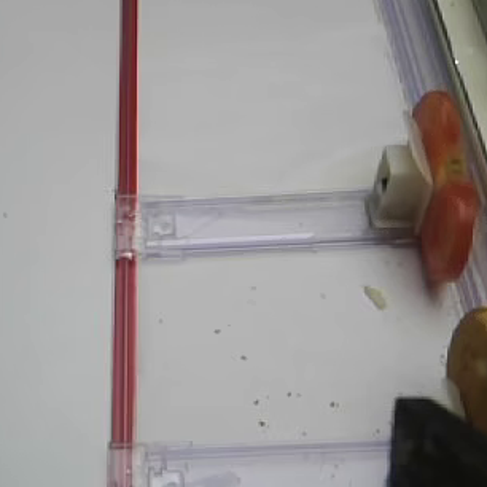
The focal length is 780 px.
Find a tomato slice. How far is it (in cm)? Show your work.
Position in the image: (451, 215)
Opposite edges: (436, 284), (456, 181)
Span in the image = sqrt((456 - 436)^2 + (284 - 181)^2) = 105 px
True span: about 4.9 cm
Distance from the camera = focal length * true span / span in the image = 780 * 4.9 / 105 = 36.4 cm
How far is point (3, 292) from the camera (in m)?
0.395
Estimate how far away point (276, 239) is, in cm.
40.3
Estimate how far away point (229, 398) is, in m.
0.356
